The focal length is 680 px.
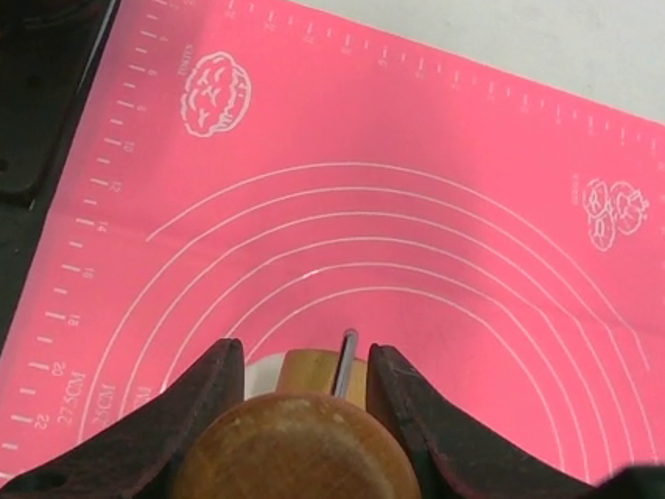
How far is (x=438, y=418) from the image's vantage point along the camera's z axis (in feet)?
0.324

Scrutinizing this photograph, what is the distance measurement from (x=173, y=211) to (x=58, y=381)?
3.16 inches

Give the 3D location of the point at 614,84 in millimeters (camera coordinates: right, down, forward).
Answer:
(155, -90, 379)

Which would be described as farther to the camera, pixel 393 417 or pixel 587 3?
pixel 587 3

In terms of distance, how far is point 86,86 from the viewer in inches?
11.29

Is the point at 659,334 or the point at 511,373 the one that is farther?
the point at 659,334

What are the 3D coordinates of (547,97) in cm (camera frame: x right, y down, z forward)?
(11.3, -7.9, 36.0)

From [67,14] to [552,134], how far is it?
0.235 metres

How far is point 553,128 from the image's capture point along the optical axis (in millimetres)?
353

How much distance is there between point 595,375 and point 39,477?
276mm

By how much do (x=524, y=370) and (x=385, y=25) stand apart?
0.182 metres

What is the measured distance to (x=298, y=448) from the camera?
75 mm

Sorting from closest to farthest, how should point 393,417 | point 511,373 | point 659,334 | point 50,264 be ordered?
point 393,417 → point 50,264 → point 511,373 → point 659,334

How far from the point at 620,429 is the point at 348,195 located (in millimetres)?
158

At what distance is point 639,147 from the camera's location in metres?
0.365

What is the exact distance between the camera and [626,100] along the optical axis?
37.7cm

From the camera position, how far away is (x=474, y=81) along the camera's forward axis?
13.75 inches

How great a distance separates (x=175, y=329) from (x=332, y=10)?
181 millimetres

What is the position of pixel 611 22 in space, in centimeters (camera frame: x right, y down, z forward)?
(16.1, -13.1, 39.8)

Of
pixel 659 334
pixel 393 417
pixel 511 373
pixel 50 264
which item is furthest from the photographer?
pixel 659 334

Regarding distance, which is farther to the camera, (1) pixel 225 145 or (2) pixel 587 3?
(2) pixel 587 3

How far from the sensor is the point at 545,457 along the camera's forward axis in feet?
0.923

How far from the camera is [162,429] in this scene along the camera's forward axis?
0.302 ft
